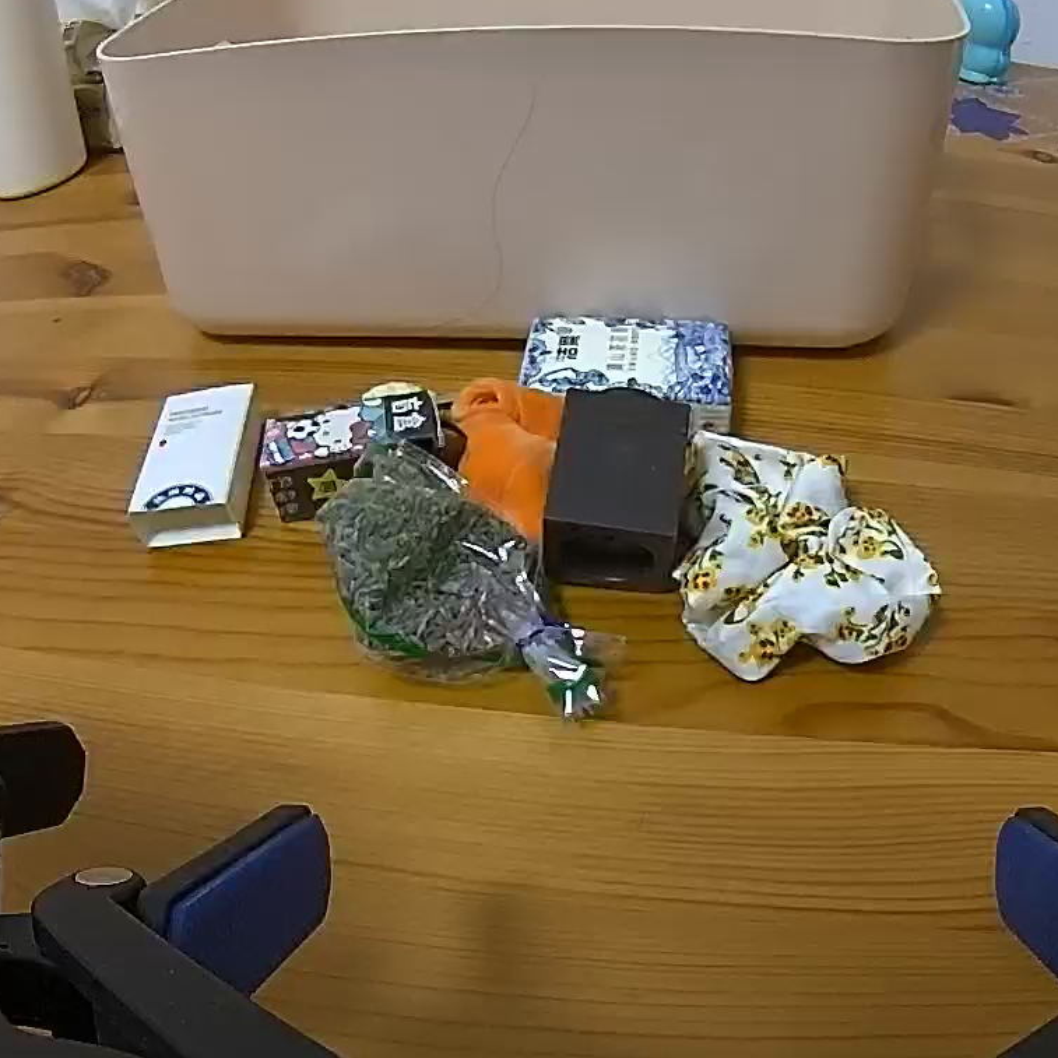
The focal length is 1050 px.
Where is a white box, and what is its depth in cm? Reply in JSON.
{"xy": [190, 492], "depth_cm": 27.9}
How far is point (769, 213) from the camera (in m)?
0.313
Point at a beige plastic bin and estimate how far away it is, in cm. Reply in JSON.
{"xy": [470, 132], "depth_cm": 29.2}
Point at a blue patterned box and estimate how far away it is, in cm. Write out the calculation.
Position in the image: (679, 359)
Opposite edges: (524, 365), (731, 376)
Size in the image = √((731 − 524)² + (376 − 365)²) = 207 px
Physical size ≈ 6.4 cm
Depth = focal length × physical size ÷ size in the image = 1050 × 6.4 ÷ 207 = 32.5 cm
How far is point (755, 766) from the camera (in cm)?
23.8
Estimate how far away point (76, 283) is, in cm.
40.9
